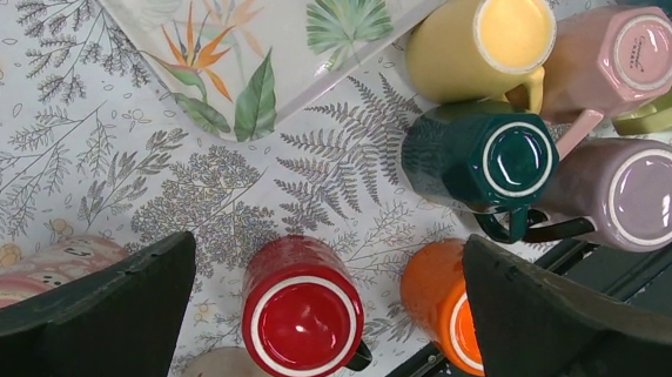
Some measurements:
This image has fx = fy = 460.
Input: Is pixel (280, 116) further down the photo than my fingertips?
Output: no
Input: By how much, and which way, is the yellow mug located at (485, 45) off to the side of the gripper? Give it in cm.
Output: 9.7 centimeters to the right
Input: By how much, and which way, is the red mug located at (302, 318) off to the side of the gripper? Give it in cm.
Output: 1.8 centimeters to the left
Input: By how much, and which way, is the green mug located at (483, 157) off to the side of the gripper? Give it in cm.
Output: 9.4 centimeters to the right
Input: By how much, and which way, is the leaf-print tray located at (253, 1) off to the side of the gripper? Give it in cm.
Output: 6.1 centimeters to the left
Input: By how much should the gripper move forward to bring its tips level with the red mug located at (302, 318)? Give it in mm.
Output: 46 millimeters
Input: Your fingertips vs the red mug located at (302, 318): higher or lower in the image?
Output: higher
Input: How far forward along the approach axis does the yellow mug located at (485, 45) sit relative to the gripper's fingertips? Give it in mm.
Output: 170 millimeters
